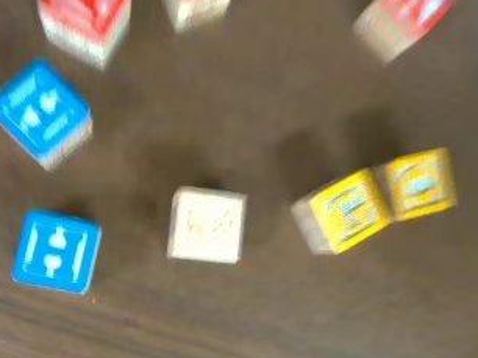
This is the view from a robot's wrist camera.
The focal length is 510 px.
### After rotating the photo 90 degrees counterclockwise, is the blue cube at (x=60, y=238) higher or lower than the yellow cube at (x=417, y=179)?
Lower.

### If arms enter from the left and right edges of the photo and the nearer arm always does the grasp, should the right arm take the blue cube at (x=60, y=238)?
No.

